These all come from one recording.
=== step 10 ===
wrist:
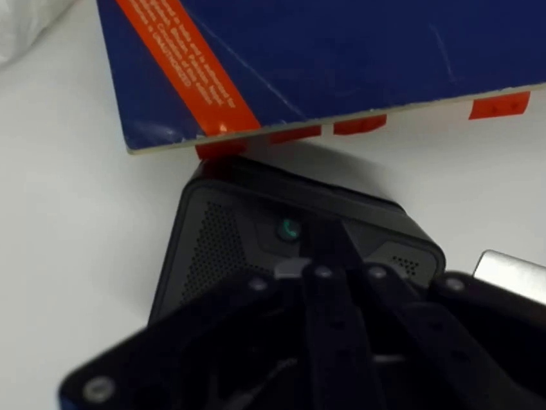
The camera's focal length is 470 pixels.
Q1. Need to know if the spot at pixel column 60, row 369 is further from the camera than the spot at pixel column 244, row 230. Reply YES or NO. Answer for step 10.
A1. YES

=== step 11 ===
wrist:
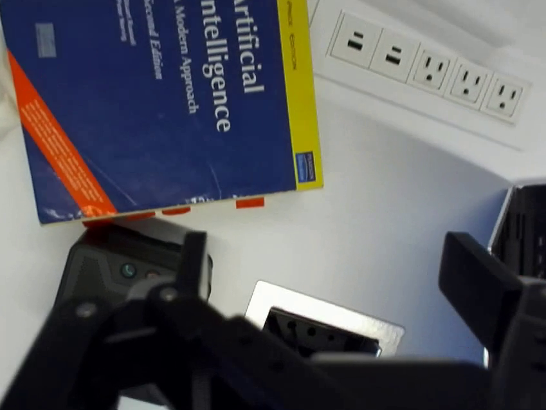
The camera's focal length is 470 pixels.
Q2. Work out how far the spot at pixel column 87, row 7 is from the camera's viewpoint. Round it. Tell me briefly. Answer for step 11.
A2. Around 14in.

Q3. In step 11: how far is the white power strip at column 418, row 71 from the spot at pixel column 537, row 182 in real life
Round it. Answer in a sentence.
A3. It comes to 7in.

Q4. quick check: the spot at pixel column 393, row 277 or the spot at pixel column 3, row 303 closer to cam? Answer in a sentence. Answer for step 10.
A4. That would be the spot at pixel column 393, row 277.

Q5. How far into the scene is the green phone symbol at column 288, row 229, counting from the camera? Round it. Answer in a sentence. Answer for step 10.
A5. It's 9in away.

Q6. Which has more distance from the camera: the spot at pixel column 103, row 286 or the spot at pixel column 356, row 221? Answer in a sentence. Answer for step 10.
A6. The spot at pixel column 103, row 286 is farther.

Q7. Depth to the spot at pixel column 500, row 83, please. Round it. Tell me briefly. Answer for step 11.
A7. Around 18in.

